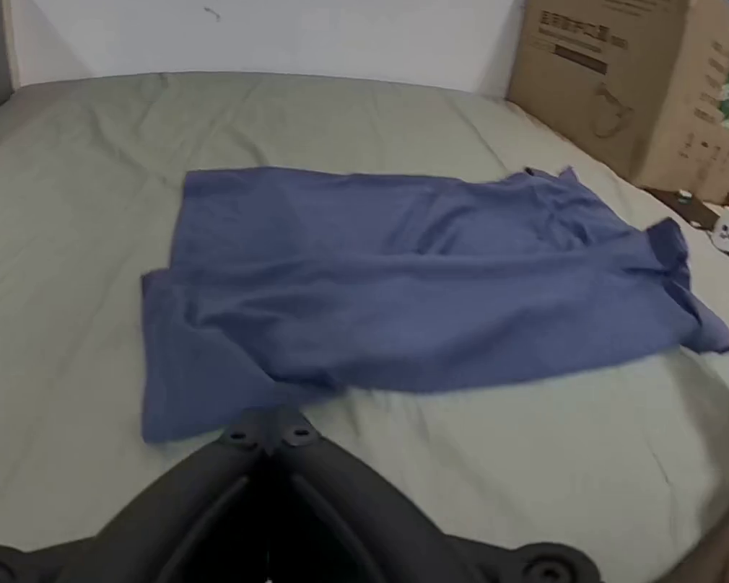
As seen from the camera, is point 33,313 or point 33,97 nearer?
point 33,313

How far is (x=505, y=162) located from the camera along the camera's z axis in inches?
27.47

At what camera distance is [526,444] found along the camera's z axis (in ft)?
0.89

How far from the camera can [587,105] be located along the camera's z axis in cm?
90.3

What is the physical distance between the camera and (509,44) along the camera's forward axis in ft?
3.68

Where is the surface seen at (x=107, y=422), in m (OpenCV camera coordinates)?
(-0.153, 0.087, 0.214)

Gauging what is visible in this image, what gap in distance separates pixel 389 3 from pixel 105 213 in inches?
39.07

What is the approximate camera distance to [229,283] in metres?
0.33

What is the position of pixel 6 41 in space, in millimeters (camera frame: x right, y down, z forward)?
(-909, -654, 641)

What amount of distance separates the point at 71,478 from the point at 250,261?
0.23m

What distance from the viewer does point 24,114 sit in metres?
0.58

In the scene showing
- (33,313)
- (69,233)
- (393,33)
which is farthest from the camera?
(393,33)

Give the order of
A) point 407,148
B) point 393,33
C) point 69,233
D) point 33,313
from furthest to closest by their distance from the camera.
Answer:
point 393,33 > point 407,148 > point 69,233 > point 33,313

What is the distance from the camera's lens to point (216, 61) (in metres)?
0.94

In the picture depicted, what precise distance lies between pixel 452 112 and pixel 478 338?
744mm

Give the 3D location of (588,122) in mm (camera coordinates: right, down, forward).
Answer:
(595, -399, 911)

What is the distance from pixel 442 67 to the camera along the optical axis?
1.12 m

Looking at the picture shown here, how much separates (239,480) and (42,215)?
44.2 centimetres

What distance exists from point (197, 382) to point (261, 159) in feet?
1.22

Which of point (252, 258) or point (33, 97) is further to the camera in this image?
point (33, 97)

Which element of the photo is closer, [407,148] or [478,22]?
[407,148]

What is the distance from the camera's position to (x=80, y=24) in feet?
2.42

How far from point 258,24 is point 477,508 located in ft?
3.69
